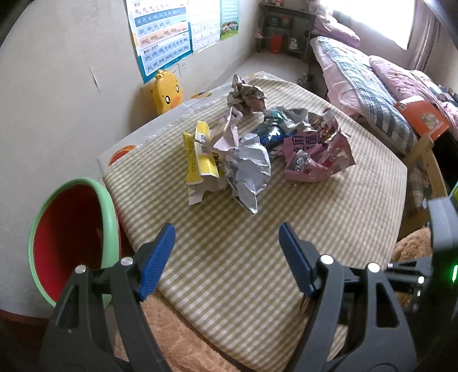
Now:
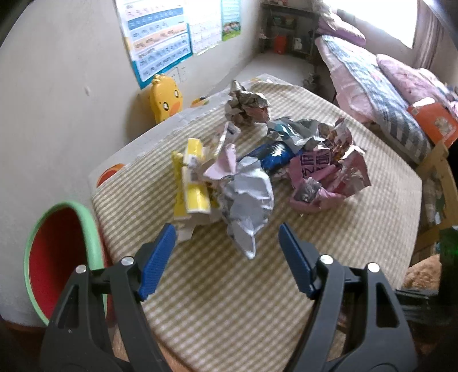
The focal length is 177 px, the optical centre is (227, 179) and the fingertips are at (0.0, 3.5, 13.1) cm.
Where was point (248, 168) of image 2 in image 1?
[250, 142]
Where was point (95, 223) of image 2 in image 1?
[109, 195]
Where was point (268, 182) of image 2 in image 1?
[266, 153]
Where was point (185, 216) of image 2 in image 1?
[197, 180]
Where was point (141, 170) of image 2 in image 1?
[152, 150]
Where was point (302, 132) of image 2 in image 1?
[294, 118]
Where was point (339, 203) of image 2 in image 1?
[327, 176]
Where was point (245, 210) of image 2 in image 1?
[248, 174]
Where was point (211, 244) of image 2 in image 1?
[218, 208]
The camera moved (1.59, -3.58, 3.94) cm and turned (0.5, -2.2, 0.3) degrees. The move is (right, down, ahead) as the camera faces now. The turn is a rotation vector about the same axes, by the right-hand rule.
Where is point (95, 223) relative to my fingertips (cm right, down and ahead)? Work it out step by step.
In image 1: (109, 195)
Lens distortion: too large to triangulate
Depth by eye ≈ 19.1 cm
Right of the camera ≈ -18.6 cm
Down from the camera ≈ 6.2 cm
From the fingertips = (right, down, depth) − fingertips = (-18.6, 6.2, 19.1) − (0.0, 3.5, 13.1) = (-18.6, 2.7, 6.0) cm
Is that point where the fingertips would close? no
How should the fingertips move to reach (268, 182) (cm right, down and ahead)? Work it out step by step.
In image 1: (266, 153)
Lens distortion: small
Without the rotation = (266, 153) rotated by (-0.5, 2.2, -0.3) degrees = (273, 154)
Parallax in y = 154 − 182 = -28 px
Pixels from centre = 154 − 179 = -25 px
Depth = (focal length × move down − pixels from centre × move ahead) ÷ parallax = (177 × (-3.58) − (-25) × 3.94) ÷ (-28) = (-633.66 − (-98.5)) ÷ (-28) = -535.16 ÷ (-28) = 19.1 cm
Right of the camera = (x − centre x) × depth ÷ focal length = (268 − 227) × 19.1 ÷ 177 = 4.4 cm
Down from the camera = (y − centre y) × depth ÷ focal length = (182 − 179) × 19.1 ÷ 177 = 0.3 cm
From the fingertips = (right, down, depth) − fingertips = (4.4, 0.3, 19.1) − (0.0, 3.5, 13.1) = (4.4, -3.2, 6.0) cm
Is that point where the fingertips would close? no
